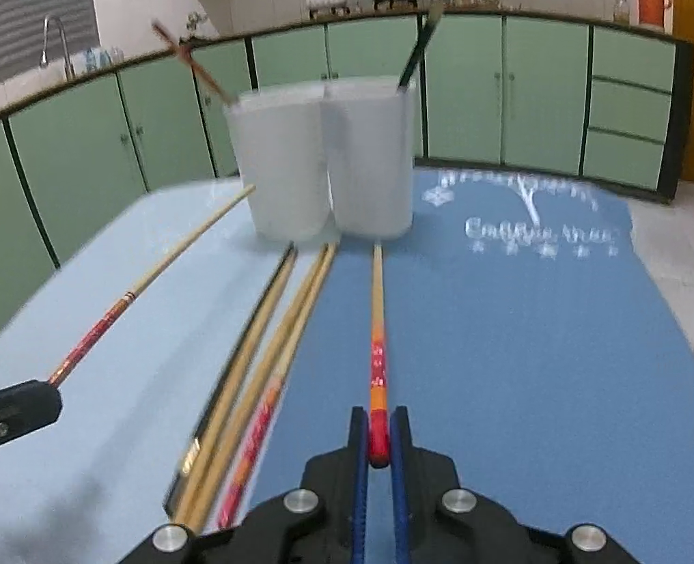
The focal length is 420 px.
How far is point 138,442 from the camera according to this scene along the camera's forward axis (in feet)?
0.649

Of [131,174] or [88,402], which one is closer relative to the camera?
[88,402]

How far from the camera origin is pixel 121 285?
13.53 inches

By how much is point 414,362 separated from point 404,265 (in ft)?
0.330

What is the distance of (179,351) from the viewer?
0.257m

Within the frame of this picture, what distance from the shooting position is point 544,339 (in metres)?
0.227

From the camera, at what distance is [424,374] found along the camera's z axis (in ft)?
0.715

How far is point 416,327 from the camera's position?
250mm

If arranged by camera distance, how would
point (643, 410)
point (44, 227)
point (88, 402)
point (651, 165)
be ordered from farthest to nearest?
point (651, 165), point (44, 227), point (88, 402), point (643, 410)

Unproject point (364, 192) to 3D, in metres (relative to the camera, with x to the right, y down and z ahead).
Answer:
(0.013, -0.072, 0.329)

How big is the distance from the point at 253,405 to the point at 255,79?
2.264 metres

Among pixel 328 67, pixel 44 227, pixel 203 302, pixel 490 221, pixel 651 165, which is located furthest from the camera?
pixel 328 67

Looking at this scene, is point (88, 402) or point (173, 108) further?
point (173, 108)

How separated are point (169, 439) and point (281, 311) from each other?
11.5 centimetres

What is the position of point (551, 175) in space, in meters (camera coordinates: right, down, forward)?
(0.913, -0.503, 1.700)

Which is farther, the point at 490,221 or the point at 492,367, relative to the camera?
the point at 490,221

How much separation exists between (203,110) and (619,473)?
2068 mm

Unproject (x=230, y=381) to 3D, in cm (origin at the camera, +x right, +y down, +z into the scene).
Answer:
(-6.5, 5.4, 22.2)

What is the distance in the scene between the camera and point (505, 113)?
1650mm

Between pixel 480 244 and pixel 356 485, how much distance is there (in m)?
0.269

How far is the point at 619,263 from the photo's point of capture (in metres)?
0.281

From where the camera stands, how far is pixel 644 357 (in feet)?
0.662

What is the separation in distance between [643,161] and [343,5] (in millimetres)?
1677
